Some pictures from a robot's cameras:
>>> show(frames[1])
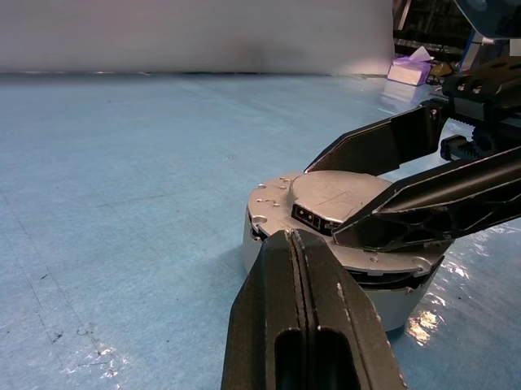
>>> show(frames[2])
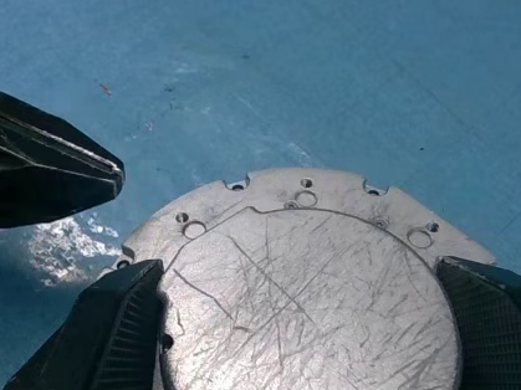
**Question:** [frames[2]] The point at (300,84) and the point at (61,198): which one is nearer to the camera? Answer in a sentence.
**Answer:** The point at (61,198) is nearer the lens.

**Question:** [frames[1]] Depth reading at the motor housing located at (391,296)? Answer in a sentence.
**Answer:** It's roughly 4.5 inches from the lens.

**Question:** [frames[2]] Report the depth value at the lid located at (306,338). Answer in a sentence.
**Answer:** I'd say 3.5 inches.

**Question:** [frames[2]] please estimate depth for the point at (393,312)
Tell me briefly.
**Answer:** About 3.6 inches.

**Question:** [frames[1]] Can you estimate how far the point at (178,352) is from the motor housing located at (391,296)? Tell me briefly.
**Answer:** Best guess: 3.3 inches.

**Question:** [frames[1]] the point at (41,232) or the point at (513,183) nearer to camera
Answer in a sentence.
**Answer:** The nearer one is the point at (513,183).

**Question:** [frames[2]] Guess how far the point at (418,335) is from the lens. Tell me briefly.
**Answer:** Around 3.5 inches.

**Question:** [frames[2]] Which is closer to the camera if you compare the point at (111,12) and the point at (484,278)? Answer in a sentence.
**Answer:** The point at (484,278) is nearer.

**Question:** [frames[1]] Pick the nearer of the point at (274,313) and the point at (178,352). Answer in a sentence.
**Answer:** The closer one is the point at (274,313).

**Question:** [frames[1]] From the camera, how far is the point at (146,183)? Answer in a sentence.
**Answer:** I'd say 9.1 inches.

